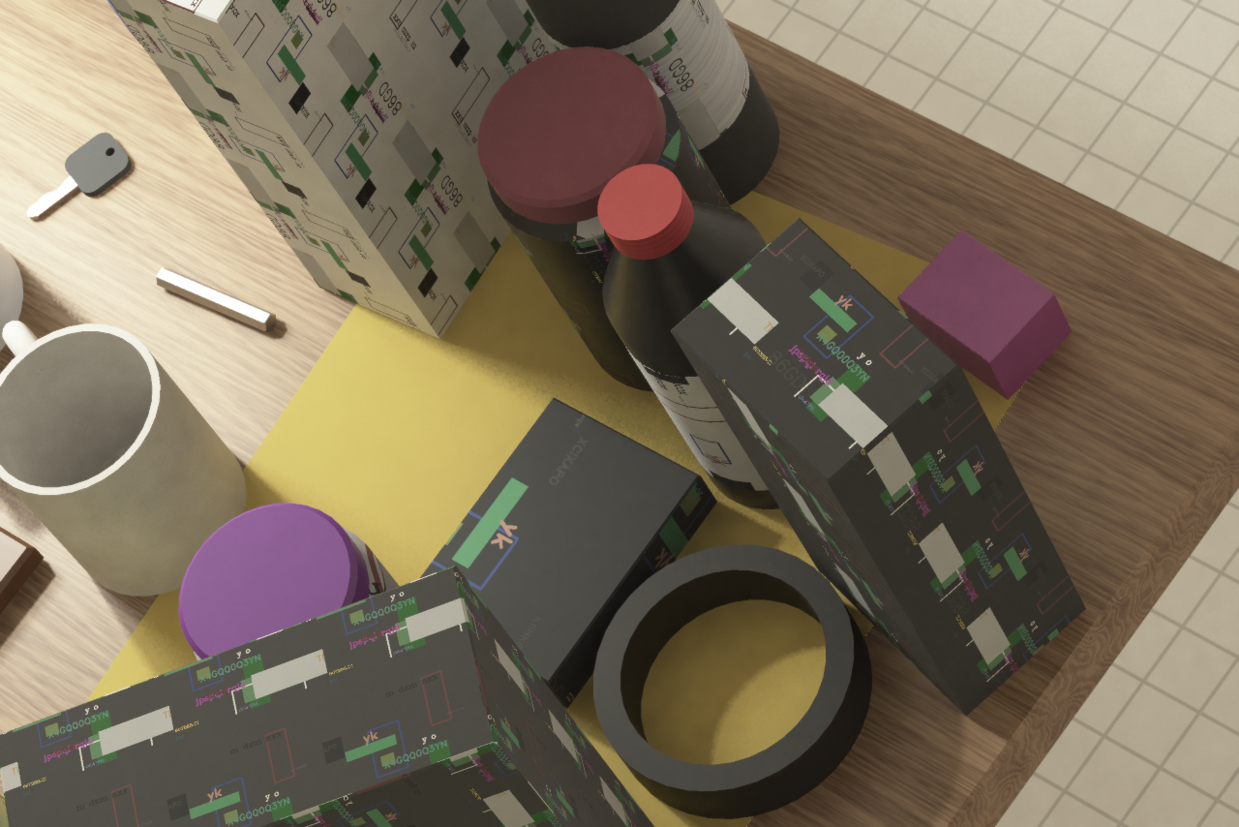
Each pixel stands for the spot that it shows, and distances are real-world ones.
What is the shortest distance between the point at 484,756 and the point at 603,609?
247 millimetres

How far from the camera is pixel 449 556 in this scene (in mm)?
1671

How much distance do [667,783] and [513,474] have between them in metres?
0.15

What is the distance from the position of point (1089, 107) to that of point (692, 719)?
4.077 ft

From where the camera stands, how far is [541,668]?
1635mm

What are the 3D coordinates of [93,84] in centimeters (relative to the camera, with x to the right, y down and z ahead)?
(-21.5, -13.4, 186.5)

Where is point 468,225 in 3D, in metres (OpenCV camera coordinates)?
(-0.058, -0.072, 1.734)

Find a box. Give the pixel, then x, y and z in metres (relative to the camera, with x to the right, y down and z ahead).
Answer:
(882, 464), at (0.084, 0.016, 1.464)

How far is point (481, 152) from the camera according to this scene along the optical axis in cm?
161.0

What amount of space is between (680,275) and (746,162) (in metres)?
0.18

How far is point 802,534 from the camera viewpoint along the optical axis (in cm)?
160.3

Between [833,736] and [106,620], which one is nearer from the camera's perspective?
[833,736]

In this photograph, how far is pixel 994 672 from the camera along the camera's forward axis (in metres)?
1.59

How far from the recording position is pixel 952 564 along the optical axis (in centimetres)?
152.8

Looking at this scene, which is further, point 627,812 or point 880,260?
point 880,260

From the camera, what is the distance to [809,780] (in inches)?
62.85

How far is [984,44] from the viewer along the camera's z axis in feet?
9.37

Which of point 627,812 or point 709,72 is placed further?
point 709,72
